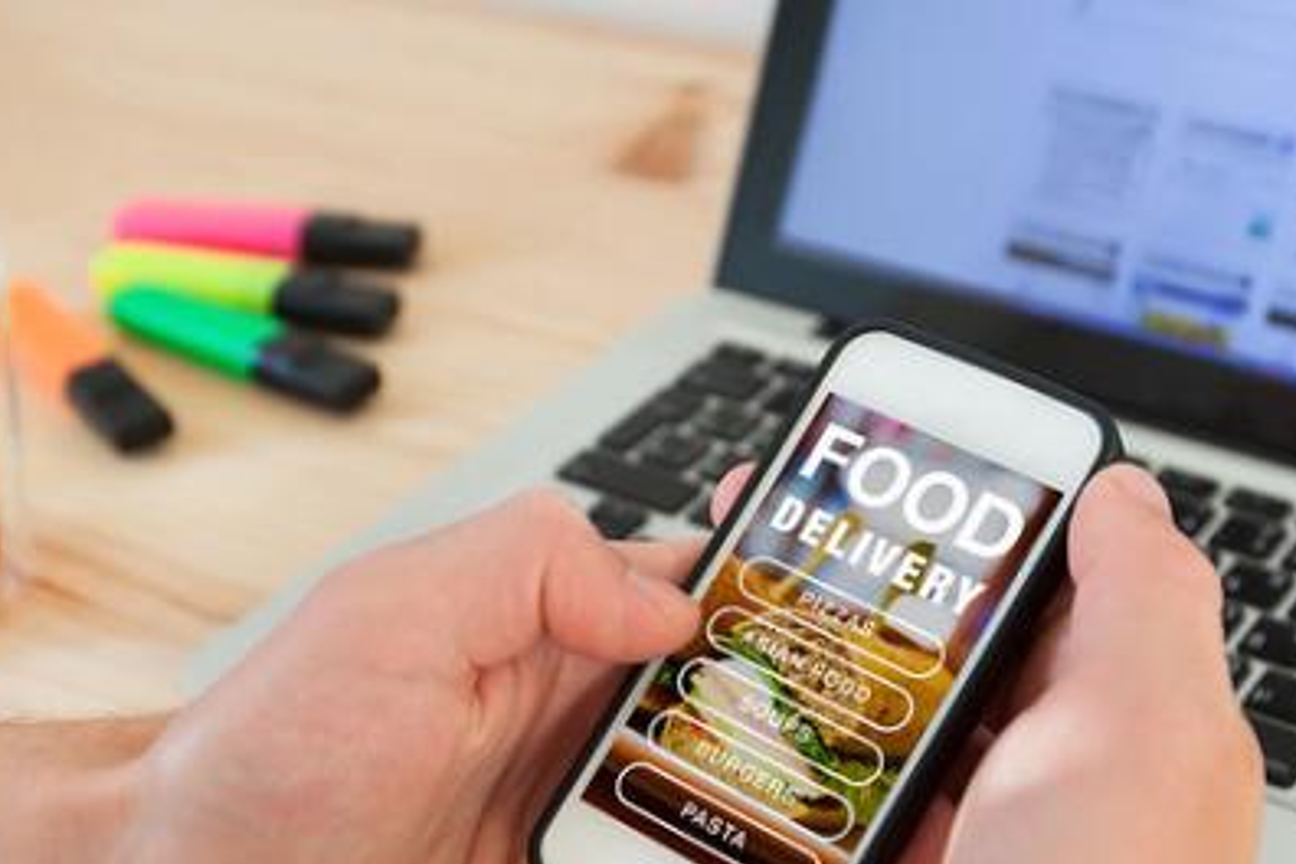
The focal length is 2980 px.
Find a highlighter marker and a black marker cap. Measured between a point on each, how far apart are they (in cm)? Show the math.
Highlighter marker: pixel (247, 286), depth ≈ 89.8 cm
Black marker cap: pixel (335, 302), depth ≈ 88.9 cm
Gap across the image ≈ 2.8 cm
Depth gap = 89.8 - 88.9 = 0.9 cm
Distance = √(gap across the image² + depth gap²) = √(2.8² + 0.9²) = 2.9 cm
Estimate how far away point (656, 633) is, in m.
0.649
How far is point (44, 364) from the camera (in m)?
0.870
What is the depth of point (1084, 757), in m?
0.604
